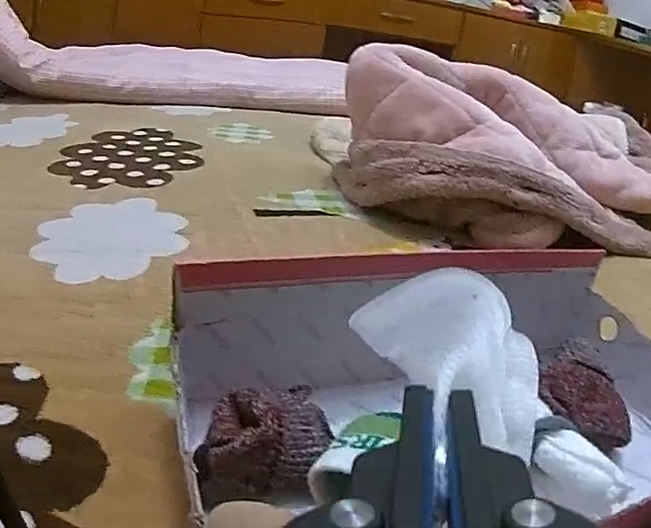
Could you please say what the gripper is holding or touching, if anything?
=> The gripper is holding a soft white fabric item that looks like a sock.
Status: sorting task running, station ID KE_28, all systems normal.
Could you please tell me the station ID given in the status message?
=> The station ID is KE_28.
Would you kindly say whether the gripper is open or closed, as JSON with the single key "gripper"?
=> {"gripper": "closed"}
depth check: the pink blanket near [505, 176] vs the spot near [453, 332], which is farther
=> pink blanket
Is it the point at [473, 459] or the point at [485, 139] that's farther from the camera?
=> point at [485, 139]
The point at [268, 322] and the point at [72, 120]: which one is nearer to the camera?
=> point at [268, 322]
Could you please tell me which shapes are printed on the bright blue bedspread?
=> Flower shapes, but the bedspread is tan.
